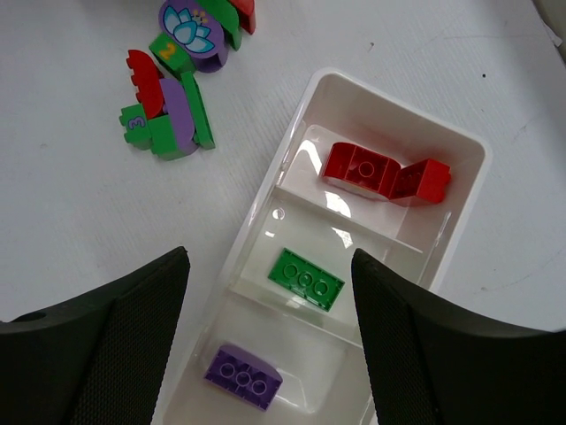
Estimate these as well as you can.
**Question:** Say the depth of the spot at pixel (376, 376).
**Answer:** The spot at pixel (376, 376) is at a depth of 0.111 metres.

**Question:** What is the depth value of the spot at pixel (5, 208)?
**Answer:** The distance from the camera to the spot at pixel (5, 208) comes out to 0.322 metres.

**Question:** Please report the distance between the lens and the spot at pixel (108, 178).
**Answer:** From the viewpoint of this photo, the spot at pixel (108, 178) is 0.326 metres away.

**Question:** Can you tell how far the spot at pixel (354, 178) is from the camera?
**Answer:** From the viewpoint of this photo, the spot at pixel (354, 178) is 0.298 metres away.

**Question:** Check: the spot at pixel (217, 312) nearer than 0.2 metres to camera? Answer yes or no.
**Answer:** No.

